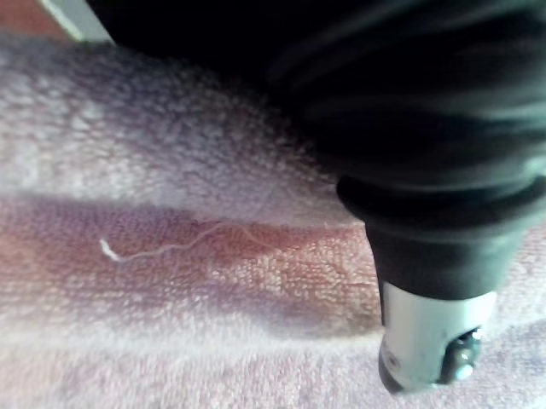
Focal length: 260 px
the spot at pixel 58,275 depth beyond the spot at pixel 383,216 (cm)	3.1
the spot at pixel 271,187 vs the spot at pixel 245,340 nearer camera	spot at pixel 271,187
the spot at pixel 275,276 depth (from camera) (cm)	9.9
estimated depth of the spot at pixel 263,184 (cm)	8.6
3D dist the spot at pixel 223,147 to the spot at pixel 271,187 (cm)	2.0
the spot at pixel 223,147 distance to camera (cm)	8.0
